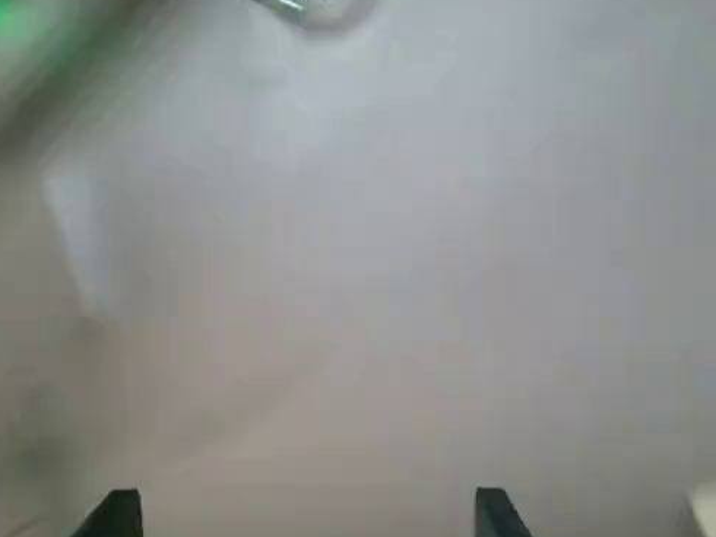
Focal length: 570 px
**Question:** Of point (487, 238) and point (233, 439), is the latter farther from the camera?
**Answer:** yep

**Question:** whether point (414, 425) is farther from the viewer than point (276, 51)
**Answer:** nope

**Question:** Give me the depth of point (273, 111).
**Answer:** about 47.8 cm

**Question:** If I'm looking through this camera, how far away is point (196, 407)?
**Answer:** about 51.8 cm

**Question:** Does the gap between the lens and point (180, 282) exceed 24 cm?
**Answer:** yep

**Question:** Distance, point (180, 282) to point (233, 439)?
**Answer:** about 15.5 cm

